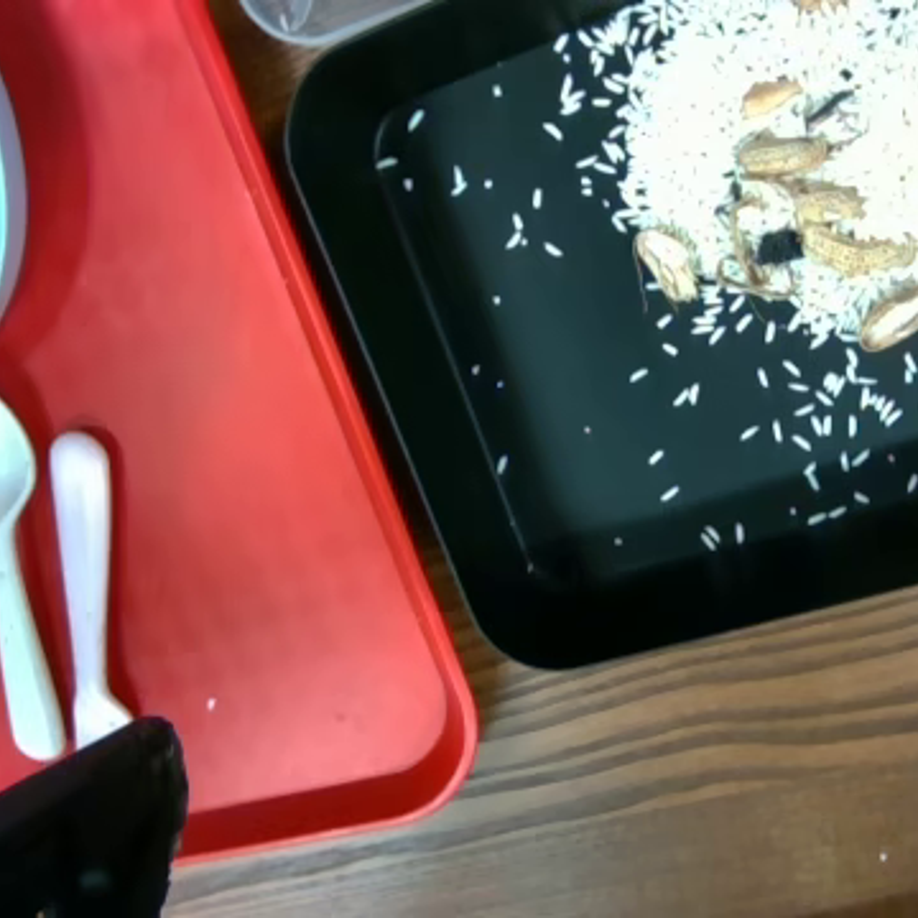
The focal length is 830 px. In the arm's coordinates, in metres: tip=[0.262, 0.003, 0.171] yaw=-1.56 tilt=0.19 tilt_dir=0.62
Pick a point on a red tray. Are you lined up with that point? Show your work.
Red tray: at (159, 348)
Spot straight below the gripper: (633, 418)
Error right in the picture ≈ -0.162 m
Error up in the picture ≈ 0.019 m
Picture right, in the arm's axes = (cos(yaw), sin(yaw)) = (cos(-1.56), sin(-1.56)) = (0.011, -1.000)
Picture up, in the arm's axes = (-sin(yaw), cos(yaw)) = (1.000, 0.011)
Move = error right × picture right + error up × picture up = -0.162 × (0.011, -1.000) + 0.019 × (1.000, 0.011) = (0.017, 0.162) m
New position = tip + move = (0.262, 0.003) + (0.017, 0.162) = (0.279, 0.165) m
Length of the move = √(0.017² + 0.162²) = 0.163 m
Lined up (within 0.02 m)? 0.163 ≥ 0.02, so no
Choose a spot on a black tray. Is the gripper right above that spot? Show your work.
Black tray: at (595, 585)
Spot straight below the gripper: (633, 418)
Error right in the picture ≈ -0.012 m
Error up in the picture ≈ -0.058 m
Picture right, in the arm's axes = (cos(yaw), sin(yaw)) = (cos(-1.56), sin(-1.56)) = (0.011, -1.000)
Picture up, in the arm's axes = (-sin(yaw), cos(yaw)) = (1.000, 0.011)
Move = error right × picture right + error up × picture up = -0.012 × (0.011, -1.000) + (-0.058) × (1.000, 0.011) = (-0.058, 0.011) m
New position = tip + move = (0.262, 0.003) + (-0.058, 0.011) = (0.204, 0.014) m
Length of the move = √((-0.058)² + 0.011²) = 0.059 m
Lined up (within 0.02 m)? 0.059 ≥ 0.02, so no
